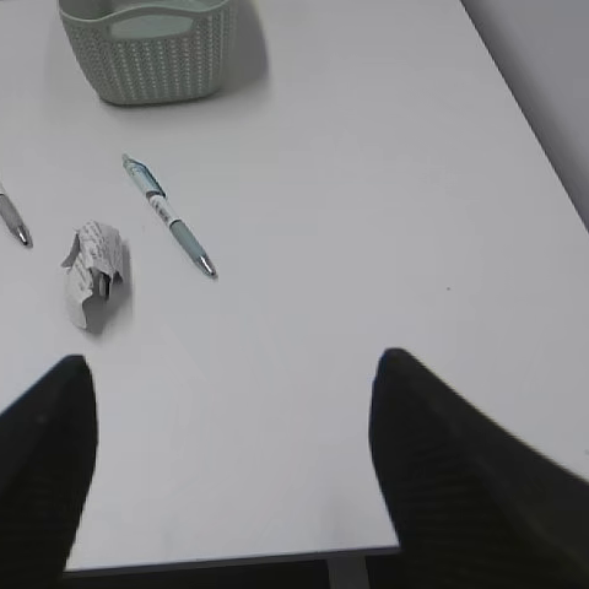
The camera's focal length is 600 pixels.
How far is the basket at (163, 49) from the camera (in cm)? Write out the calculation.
True size ~ 13.0 cm
Opposite edges: (74, 52), (231, 52)
Apparent size = 231 - 74 = 157 px
Distance from the camera = focal length * true size / apparent size = 600 * 13.0 / 157 = 49.7 cm
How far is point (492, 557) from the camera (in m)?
0.071
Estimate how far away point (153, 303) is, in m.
0.408
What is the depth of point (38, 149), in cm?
50.8
